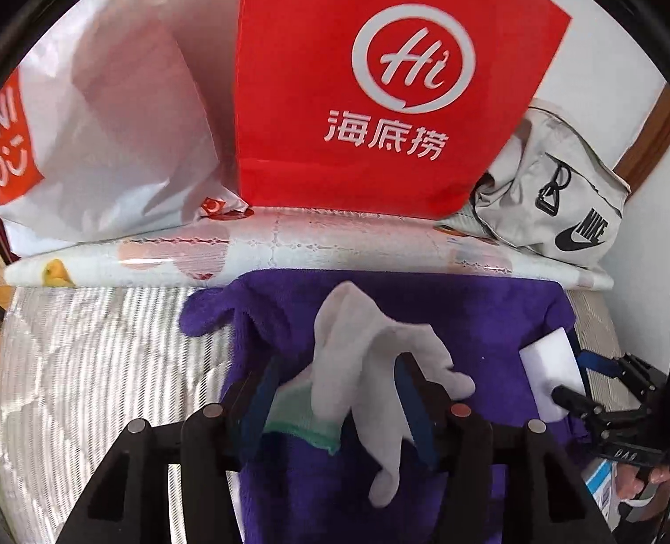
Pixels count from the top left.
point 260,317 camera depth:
0.154 m
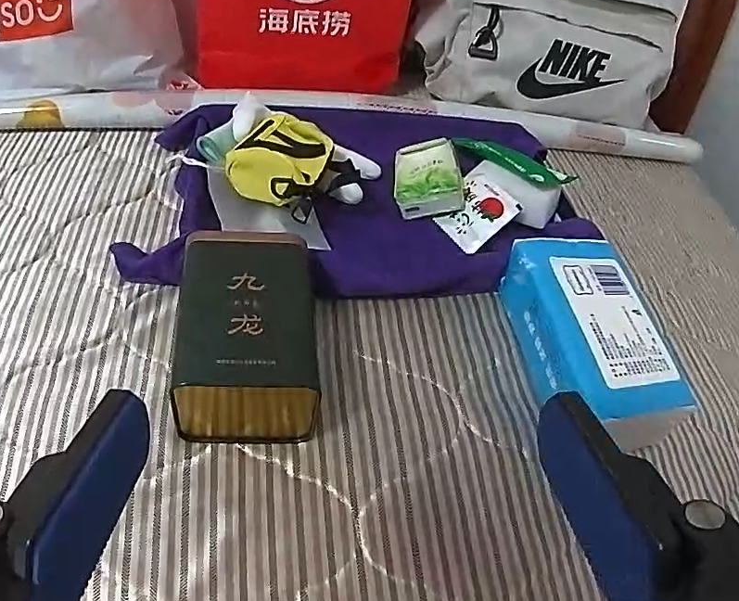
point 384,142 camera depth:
0.549 m
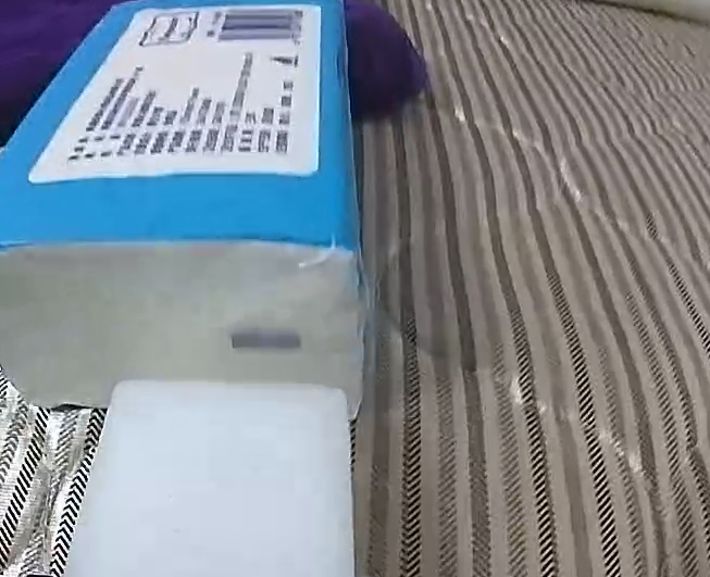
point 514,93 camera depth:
0.310 m
